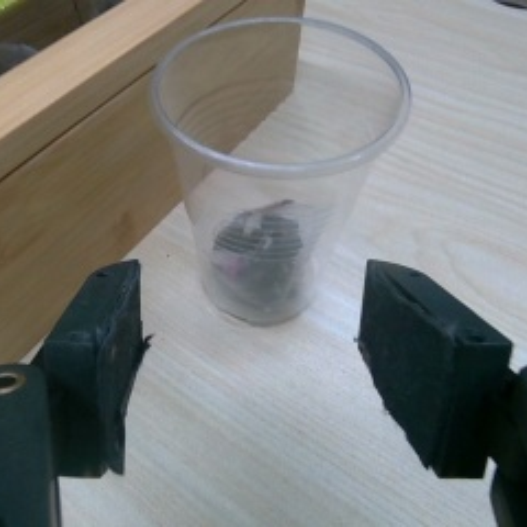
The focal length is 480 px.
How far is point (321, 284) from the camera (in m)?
0.203
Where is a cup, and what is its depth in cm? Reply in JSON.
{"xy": [279, 93], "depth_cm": 17.2}
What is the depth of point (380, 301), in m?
0.092
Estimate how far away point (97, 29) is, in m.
0.163
